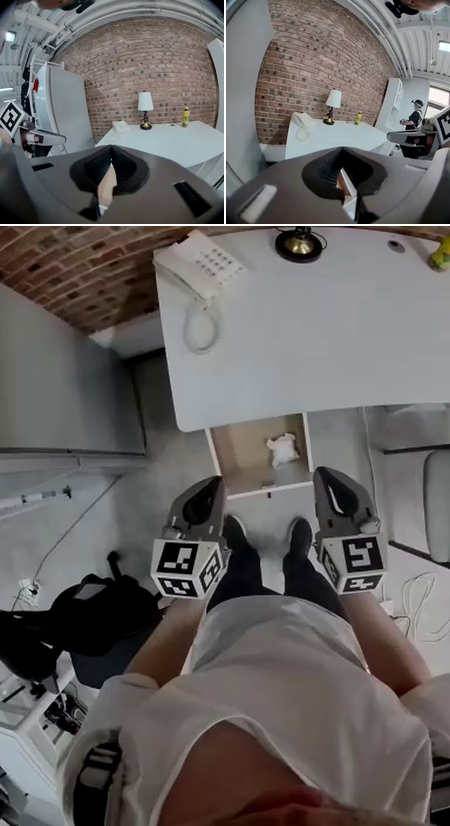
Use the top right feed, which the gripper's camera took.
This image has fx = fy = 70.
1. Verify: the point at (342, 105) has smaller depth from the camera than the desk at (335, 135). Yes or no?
no
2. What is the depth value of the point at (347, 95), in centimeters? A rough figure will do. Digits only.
100
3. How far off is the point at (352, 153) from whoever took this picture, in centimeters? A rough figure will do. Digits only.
8
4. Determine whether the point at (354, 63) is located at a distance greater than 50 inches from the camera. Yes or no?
no
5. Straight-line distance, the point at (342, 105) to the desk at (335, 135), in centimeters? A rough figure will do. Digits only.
50
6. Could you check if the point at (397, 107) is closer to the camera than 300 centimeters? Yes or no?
yes
